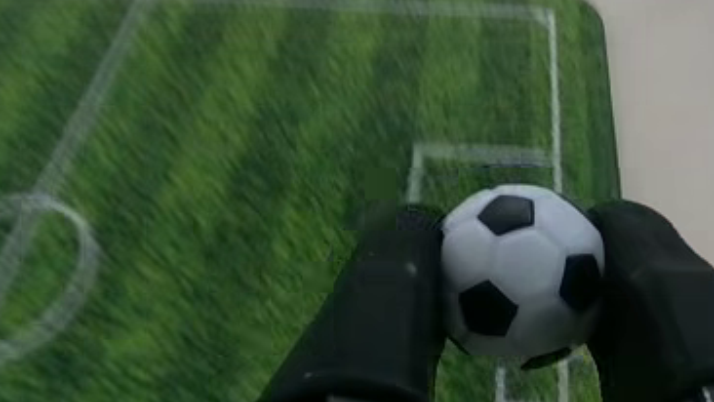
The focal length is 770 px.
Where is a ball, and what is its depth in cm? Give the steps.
Pixel: (521, 252)
Edges: (522, 186), (522, 365)
Apparent span = 365 - 186 = 179 px
Actual span ~ 2.1 cm
Distance = focal length * actual span / apparent span = 770 * 2.1 / 179 = 9.0 cm
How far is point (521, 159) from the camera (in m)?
0.16
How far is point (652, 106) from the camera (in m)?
0.17
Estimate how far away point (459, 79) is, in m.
0.18
